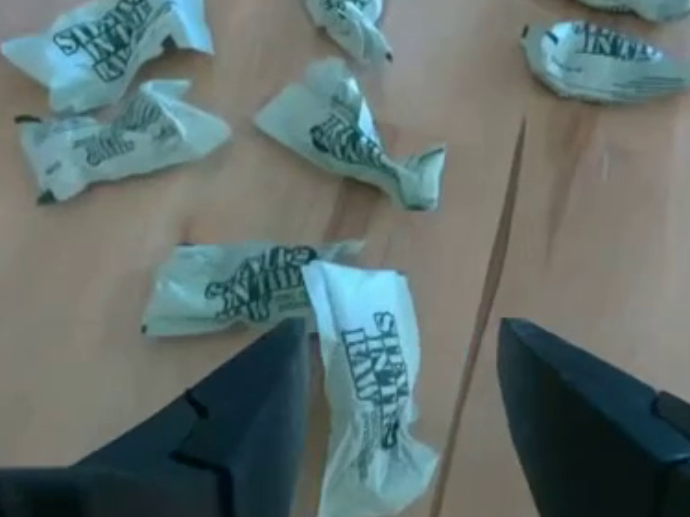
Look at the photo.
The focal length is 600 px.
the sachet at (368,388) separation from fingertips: 0.024 m
